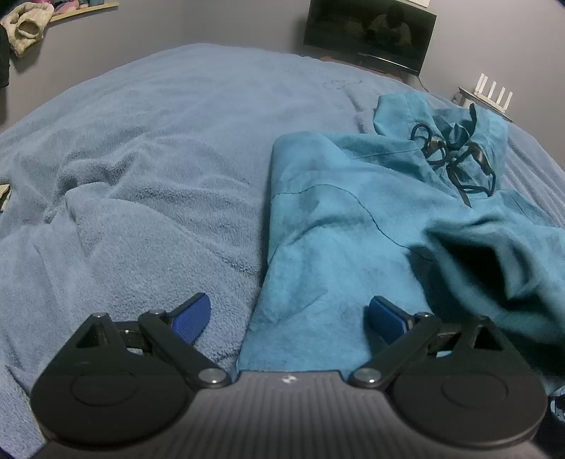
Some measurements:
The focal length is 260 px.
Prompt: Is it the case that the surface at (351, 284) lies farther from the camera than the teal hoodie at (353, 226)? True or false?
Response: false

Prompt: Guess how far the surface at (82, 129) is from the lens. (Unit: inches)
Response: 10.1 in

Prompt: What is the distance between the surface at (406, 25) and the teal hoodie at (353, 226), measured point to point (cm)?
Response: 165.3 cm

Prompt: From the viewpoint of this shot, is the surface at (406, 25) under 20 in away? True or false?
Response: false

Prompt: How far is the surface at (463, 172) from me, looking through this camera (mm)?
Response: 358 mm

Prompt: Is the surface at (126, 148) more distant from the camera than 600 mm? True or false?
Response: false

